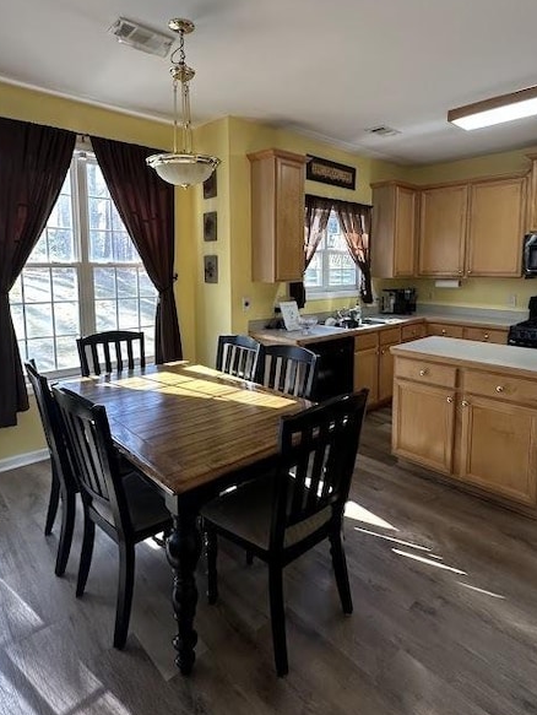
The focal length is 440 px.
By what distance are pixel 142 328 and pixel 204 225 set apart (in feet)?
3.58

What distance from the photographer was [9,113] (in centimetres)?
303

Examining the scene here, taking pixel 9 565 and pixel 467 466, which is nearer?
pixel 9 565

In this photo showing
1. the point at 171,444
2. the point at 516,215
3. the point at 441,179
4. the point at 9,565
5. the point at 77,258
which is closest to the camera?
the point at 171,444

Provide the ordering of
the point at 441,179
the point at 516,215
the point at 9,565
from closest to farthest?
the point at 9,565
the point at 516,215
the point at 441,179

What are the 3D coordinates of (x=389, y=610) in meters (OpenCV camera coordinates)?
(0.55, 1.11, 2.07)

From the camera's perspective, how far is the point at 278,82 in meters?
2.94

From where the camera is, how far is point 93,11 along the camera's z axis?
2109mm

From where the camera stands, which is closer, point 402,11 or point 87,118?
point 402,11

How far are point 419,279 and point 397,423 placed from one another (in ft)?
9.70

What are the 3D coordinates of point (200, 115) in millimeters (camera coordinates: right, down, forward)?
(-583, -2101, 3634)

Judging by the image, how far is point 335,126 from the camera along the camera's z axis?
390 centimetres

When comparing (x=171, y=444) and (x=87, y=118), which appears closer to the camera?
(x=171, y=444)

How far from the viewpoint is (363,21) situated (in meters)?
2.13

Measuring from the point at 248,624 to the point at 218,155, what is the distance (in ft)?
11.1

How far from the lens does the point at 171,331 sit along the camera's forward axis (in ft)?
13.2

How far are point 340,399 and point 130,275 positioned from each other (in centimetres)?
283

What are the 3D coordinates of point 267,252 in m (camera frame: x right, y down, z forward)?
(0.00, -0.95, 3.82)

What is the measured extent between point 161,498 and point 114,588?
0.56m

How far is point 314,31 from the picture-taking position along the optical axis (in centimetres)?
223

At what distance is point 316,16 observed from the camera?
6.87ft

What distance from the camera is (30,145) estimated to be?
307 centimetres

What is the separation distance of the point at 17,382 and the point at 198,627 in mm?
2197
